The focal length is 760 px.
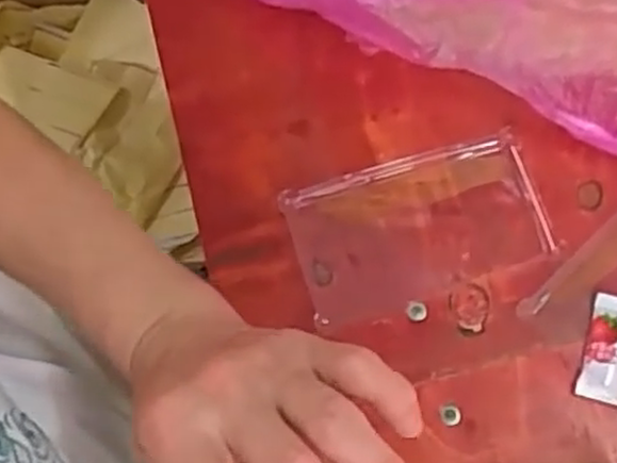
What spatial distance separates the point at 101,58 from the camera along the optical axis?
3.350ft

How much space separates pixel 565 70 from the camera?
1.453 feet

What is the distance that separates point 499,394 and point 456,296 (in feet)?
0.187

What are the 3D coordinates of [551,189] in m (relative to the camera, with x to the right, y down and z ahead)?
(0.138, -0.024, 0.431)

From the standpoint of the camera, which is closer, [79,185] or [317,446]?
[317,446]

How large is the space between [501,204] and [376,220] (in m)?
0.071

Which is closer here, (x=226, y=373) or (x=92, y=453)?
(x=226, y=373)

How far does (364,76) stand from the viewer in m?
0.450

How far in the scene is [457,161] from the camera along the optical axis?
43.4cm

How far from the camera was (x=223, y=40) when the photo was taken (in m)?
0.458

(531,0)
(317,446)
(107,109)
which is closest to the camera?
(317,446)

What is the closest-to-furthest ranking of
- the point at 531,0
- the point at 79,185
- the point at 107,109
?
the point at 79,185
the point at 531,0
the point at 107,109

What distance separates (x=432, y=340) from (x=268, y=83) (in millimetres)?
176

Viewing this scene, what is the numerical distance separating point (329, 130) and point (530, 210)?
12.3cm

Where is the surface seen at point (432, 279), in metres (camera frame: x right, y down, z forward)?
(0.068, 0.026, 0.416)

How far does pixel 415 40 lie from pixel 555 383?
0.198m

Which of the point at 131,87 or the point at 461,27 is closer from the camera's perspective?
the point at 461,27

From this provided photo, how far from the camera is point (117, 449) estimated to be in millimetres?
409

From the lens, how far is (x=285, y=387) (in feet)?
0.882

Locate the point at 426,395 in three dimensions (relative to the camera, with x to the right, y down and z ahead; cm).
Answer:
(6.3, 8.7, 39.9)

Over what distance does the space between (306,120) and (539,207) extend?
0.467 feet

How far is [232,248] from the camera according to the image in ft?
1.392

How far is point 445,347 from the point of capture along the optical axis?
1.333 ft
